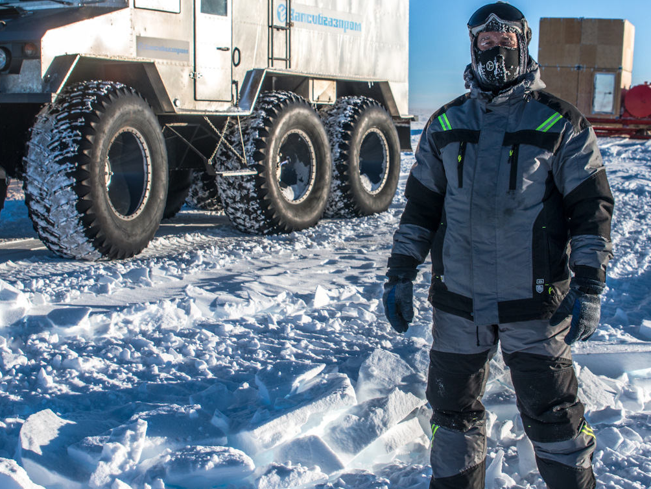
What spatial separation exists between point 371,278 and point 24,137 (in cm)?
310

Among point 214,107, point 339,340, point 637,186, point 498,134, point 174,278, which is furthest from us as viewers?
point 637,186

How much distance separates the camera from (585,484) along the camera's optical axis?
8.30 ft

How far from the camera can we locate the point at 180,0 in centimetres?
710

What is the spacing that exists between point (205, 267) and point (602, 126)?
2169 cm

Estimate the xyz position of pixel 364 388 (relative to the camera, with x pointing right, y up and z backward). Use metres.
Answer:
(0.17, -0.64, -3.68)

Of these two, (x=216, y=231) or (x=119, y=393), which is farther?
(x=216, y=231)

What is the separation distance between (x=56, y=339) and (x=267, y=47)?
15.3 feet

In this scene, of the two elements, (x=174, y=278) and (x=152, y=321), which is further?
(x=174, y=278)

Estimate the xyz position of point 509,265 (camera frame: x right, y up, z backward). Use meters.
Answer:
(0.58, -0.07, -2.55)

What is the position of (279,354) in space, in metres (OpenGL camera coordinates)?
(-0.24, -0.57, -4.29)

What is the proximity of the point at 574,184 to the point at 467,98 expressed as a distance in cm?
47

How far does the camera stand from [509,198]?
2.53 meters

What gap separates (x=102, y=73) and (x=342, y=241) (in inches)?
103

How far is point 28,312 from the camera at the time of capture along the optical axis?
4758 millimetres

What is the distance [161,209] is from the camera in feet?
22.2

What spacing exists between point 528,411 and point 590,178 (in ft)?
2.48

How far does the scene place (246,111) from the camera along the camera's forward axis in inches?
310

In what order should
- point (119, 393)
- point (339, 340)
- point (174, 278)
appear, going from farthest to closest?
point (174, 278)
point (339, 340)
point (119, 393)

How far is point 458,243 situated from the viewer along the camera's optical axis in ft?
8.67

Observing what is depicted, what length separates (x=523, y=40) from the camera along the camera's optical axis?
265cm

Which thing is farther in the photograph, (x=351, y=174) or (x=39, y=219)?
(x=351, y=174)

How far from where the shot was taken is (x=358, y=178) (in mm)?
9204
